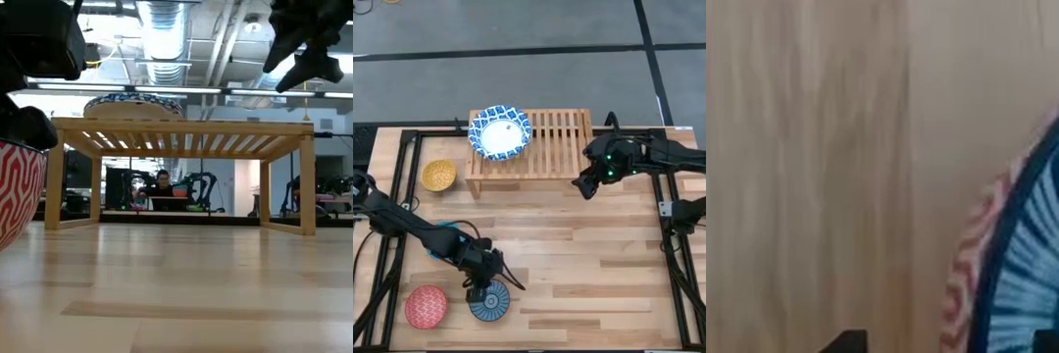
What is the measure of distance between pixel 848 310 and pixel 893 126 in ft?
0.146

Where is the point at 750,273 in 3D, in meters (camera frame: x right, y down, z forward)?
(-0.030, 0.022, 0.142)

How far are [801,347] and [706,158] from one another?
0.048 m

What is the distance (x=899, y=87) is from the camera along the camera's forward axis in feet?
0.502

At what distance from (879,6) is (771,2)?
2.5 centimetres

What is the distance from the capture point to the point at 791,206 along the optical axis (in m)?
0.145

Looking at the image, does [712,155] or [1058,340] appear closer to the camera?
[1058,340]

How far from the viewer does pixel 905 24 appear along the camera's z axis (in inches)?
6.08

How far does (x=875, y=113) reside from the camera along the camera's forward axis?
0.496 feet

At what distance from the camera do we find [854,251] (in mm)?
148

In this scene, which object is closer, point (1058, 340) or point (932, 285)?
point (1058, 340)

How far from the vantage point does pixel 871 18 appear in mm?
153

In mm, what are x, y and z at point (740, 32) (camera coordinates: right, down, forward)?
(-31, -31, 145)

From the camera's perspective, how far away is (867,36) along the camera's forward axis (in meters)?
0.152

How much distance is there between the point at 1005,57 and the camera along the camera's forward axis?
0.160 meters

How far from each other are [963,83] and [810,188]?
4.5 cm

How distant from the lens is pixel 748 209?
14.3cm

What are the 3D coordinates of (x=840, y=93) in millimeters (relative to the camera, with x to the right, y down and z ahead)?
(-10, -19, 150)

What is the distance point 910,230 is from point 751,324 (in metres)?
0.043

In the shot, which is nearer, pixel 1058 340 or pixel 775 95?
pixel 1058 340

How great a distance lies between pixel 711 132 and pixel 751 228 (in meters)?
0.023
